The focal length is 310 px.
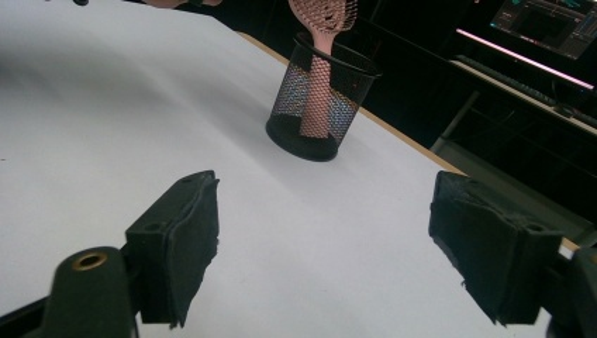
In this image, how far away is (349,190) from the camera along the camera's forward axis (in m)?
0.29

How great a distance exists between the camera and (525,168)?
1499mm

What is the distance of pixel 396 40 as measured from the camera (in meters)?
1.12

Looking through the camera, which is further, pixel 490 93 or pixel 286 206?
pixel 490 93

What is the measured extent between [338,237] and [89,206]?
162 millimetres

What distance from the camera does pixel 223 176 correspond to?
0.23 m

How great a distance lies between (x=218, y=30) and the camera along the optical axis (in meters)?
0.57

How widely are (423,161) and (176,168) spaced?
33.2 centimetres

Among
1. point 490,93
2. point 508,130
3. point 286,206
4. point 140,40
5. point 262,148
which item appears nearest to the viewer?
point 286,206

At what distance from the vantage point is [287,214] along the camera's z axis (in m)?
0.23

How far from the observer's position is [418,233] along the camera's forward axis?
0.27m

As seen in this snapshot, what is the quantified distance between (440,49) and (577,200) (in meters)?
0.95

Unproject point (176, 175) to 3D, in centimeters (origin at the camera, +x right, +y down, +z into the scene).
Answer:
(-8.6, 0.5, 21.7)

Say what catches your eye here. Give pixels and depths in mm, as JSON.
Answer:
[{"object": "cup", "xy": [317, 106], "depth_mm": 278}, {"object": "lit screen", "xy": [549, 21], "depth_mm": 1244}]

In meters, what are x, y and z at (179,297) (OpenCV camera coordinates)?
(-0.025, 0.027, 0.064)

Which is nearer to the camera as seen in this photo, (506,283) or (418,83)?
(506,283)

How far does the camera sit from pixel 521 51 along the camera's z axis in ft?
4.33

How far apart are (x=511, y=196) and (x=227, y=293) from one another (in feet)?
5.67
